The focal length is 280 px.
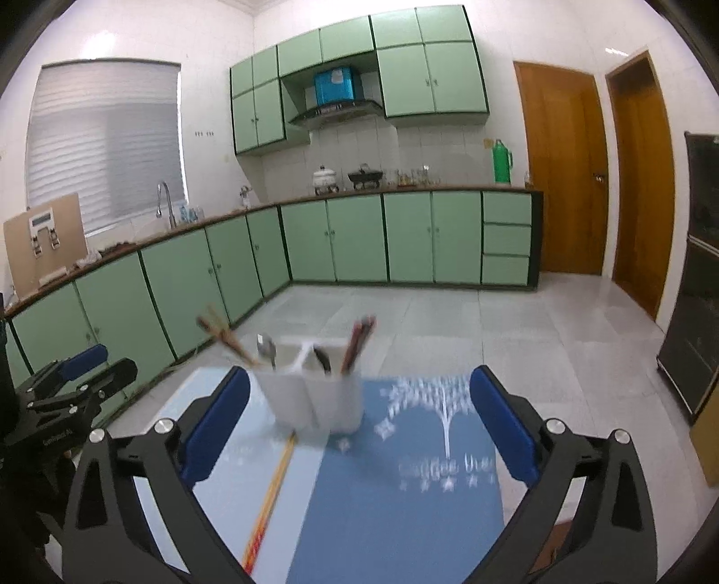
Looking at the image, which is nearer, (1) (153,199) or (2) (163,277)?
(2) (163,277)

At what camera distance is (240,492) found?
0.273 metres

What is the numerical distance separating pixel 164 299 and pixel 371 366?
1.235m

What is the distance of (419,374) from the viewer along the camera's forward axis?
123.0 centimetres

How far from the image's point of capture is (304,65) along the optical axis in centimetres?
175.2

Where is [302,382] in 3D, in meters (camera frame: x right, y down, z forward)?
(-0.075, 0.114, 0.339)

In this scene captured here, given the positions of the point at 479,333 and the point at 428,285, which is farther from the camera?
the point at 428,285

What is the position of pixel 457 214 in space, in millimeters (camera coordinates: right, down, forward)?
(696, -563, 1831)

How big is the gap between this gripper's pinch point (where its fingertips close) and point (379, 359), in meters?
1.295

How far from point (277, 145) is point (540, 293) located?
2.689 metres

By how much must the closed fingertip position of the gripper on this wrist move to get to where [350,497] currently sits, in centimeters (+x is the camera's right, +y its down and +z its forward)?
(-1.3, 21.4, 14.2)

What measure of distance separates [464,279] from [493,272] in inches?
9.39

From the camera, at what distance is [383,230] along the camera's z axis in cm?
208.0

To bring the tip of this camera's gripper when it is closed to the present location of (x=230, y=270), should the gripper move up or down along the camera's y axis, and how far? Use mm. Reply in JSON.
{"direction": "up", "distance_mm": 198}

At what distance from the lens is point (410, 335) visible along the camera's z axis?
1.551m

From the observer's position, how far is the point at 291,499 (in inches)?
10.57

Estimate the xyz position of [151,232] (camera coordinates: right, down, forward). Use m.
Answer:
(-1.574, -0.464, 1.596)

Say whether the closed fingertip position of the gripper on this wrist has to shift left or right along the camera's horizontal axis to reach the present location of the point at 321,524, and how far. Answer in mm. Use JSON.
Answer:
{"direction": "left", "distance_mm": 46}

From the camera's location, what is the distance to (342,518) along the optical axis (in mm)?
243

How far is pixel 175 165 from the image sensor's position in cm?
172.5

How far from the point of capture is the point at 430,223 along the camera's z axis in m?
1.931

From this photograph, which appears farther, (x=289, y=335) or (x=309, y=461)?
(x=289, y=335)

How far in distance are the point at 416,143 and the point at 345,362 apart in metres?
2.421

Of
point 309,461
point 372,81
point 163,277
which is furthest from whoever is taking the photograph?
point 372,81

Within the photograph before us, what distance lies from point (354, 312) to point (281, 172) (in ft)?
6.104

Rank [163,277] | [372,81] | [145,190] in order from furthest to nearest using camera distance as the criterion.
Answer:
[372,81], [145,190], [163,277]

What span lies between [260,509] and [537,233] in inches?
82.96
